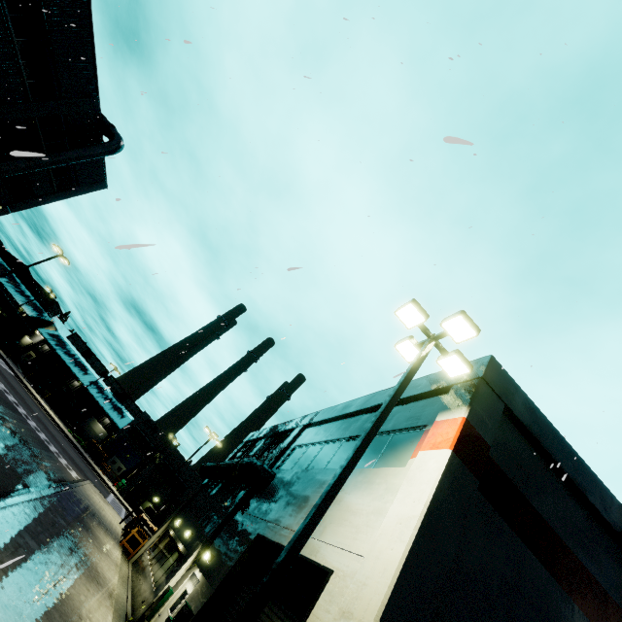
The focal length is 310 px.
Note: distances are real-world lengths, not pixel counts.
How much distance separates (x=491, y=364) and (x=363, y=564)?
5.93 m

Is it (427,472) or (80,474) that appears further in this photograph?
(80,474)

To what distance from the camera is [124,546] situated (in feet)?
70.0

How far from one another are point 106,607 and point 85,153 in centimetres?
2707

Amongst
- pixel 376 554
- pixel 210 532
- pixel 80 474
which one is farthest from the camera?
pixel 80 474

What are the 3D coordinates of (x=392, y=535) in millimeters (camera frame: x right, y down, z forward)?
(1564, 4316, 5992)

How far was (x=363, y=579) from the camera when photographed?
5586mm

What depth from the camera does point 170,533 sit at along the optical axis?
19.2 metres

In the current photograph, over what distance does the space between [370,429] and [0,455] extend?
1701 cm

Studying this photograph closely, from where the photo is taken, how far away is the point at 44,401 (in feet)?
164

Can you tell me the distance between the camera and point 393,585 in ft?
16.8

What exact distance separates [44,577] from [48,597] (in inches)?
30.9

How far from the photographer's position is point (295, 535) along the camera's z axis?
503 cm

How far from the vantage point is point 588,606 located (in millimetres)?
7074

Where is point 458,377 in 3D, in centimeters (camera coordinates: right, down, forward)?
(435, 197, 919)

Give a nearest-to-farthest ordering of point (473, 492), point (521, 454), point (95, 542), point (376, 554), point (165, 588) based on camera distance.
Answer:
point (376, 554) < point (473, 492) < point (521, 454) < point (165, 588) < point (95, 542)

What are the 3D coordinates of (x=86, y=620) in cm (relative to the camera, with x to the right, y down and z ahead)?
(-634, 872, 876)

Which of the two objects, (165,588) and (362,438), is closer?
(362,438)

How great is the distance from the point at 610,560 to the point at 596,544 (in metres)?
0.56

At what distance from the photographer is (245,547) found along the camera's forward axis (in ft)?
34.2

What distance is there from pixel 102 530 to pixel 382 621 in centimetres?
2139

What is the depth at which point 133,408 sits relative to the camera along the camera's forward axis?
217 feet
